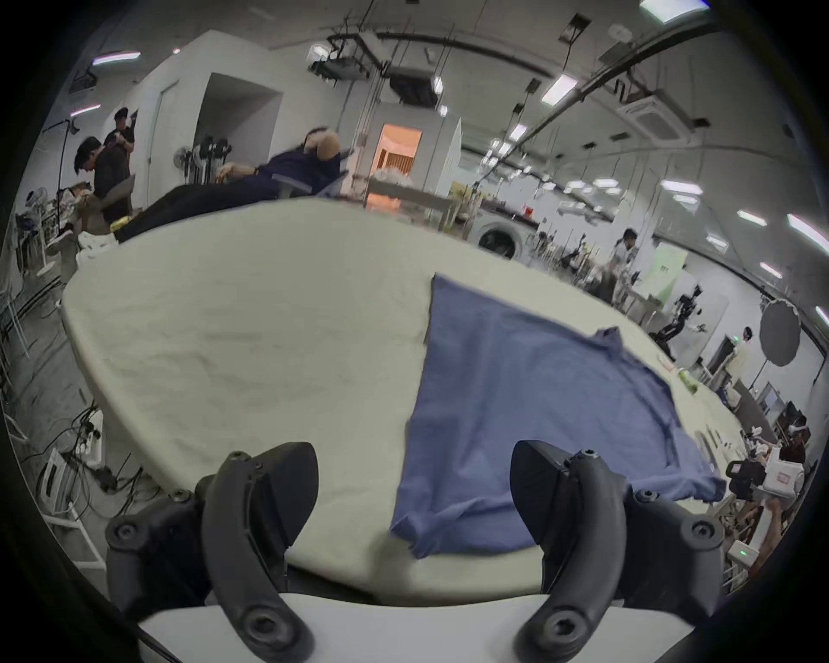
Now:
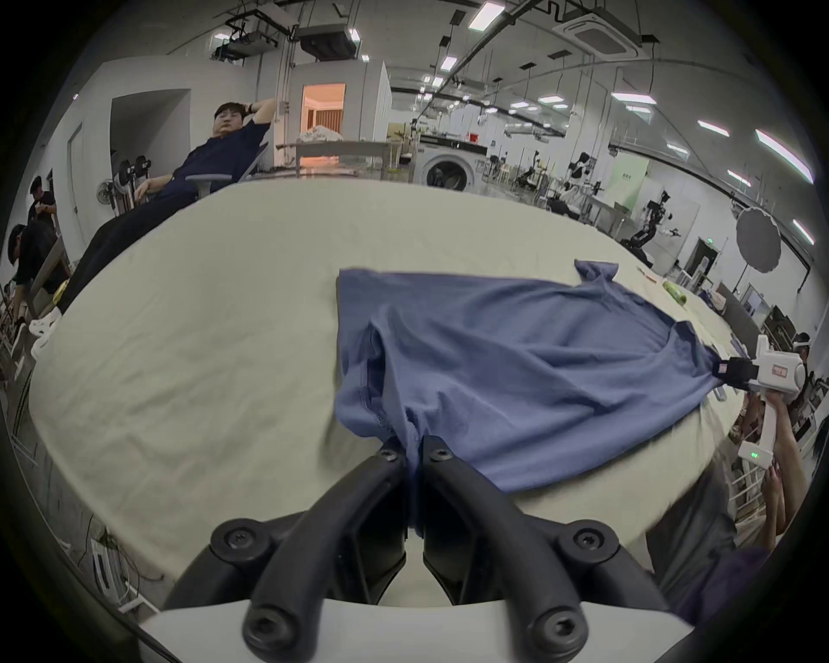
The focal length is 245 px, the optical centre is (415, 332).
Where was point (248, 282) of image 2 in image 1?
[334, 279]
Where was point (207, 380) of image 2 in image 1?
[293, 334]
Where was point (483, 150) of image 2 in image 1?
[535, 226]
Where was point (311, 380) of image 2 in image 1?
[383, 359]
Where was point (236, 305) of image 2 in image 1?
[324, 292]
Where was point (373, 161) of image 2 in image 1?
[431, 214]
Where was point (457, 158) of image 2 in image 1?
[509, 228]
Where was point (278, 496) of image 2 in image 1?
[341, 429]
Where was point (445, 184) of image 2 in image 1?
[494, 249]
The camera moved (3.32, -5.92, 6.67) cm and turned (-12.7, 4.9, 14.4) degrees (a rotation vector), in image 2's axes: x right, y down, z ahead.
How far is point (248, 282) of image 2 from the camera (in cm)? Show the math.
Match in image 1: (334, 279)
Lens distortion: too large to triangulate
Depth ≈ 27.7 cm
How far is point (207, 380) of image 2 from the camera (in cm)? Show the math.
Match in image 1: (293, 334)
Lens distortion: too large to triangulate
Depth ≈ 16.9 cm
